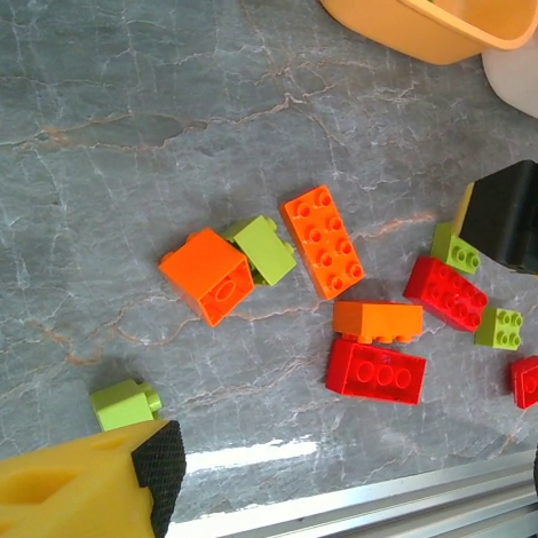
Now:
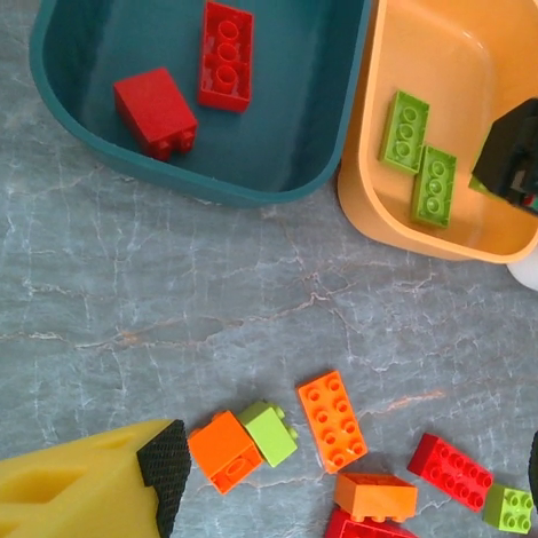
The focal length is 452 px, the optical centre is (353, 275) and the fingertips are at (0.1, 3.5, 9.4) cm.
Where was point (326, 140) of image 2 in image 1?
out of view
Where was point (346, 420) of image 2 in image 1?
[341, 240]
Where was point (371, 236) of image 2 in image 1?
[348, 24]
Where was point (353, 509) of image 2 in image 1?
[361, 330]
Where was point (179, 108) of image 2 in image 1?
out of view
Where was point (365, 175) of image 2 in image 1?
out of view
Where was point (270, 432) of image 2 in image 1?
[264, 245]
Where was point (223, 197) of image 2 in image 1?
out of view
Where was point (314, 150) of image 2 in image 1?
out of view
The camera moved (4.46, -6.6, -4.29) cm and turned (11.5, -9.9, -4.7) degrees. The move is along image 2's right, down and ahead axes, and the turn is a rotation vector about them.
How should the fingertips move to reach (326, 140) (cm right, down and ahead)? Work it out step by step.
In image 1: out of view, so can't triangulate
Depth ≈ 29.1 cm
Right of the camera = (x - centre x) * depth / focal length = (326 - 353) * 29.1 / 452 = -1.7 cm
Down from the camera = (y - centre y) * depth / focal length = (140 - 275) * 29.1 / 452 = -8.7 cm
From the fingertips = (right, down, depth) - fingertips = (-1.7, -8.7, 29.1) - (0.1, 3.5, 9.4) = (-1.8, -12.2, 19.7) cm
Between the fingers? no
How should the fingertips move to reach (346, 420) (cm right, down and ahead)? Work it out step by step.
In image 1: (341, 240)
Lens distortion: small
Corrected for the turn = (341, 240) rotated by (-11.5, 9.9, 4.7) degrees = (419, 334)
Parallax in y = 334 - 420 = -86 px
Pixels from centre = 334 - 275 = 59 px
Depth = (focal length * move down - pixels from centre * move ahead) / parallax = (452 * (-6.6) - 59 * (-4.29)) / (-86) = (-2983.2 - (-253.11)) / (-86) = -2730.09 / (-86) = 31.7 cm
Right of the camera = (x - centre x) * depth / focal length = (346 - 353) * 31.7 / 452 = -0.5 cm
Down from the camera = (y - centre y) * depth / focal length = (420 - 275) * 31.7 / 452 = 10.2 cm
From the fingertips = (right, down, depth) - fingertips = (-0.5, 10.2, 31.7) - (0.1, 3.5, 9.4) = (-0.6, 6.7, 22.3) cm
Between the fingers? no
